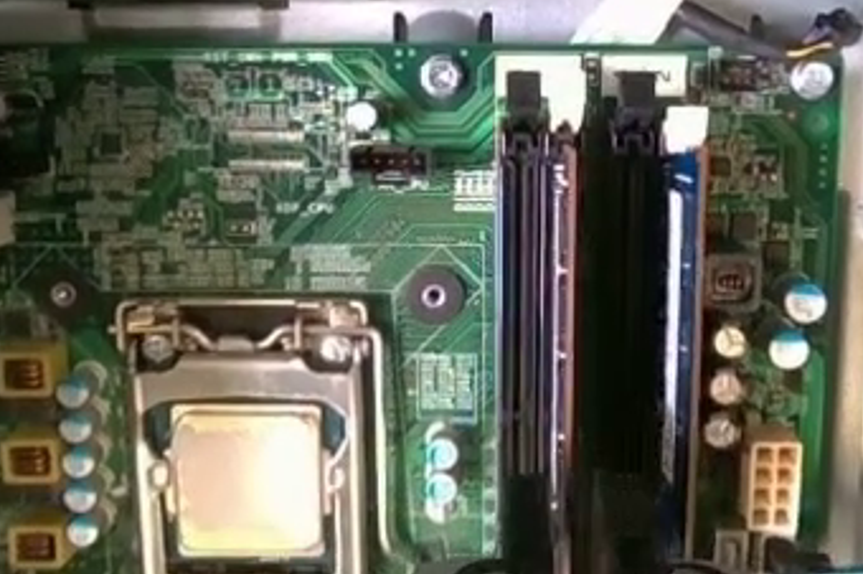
### Any idea how wide the square silver processor at <247, 458> is?
Around 3.1 cm.

### Range to the motherboard at <82, 344>?
Around 20.3 cm.

### Please determine how far apart the motherboard at <82, 344> and the square silver processor at <247, 458> are.
Around 4.1 cm.

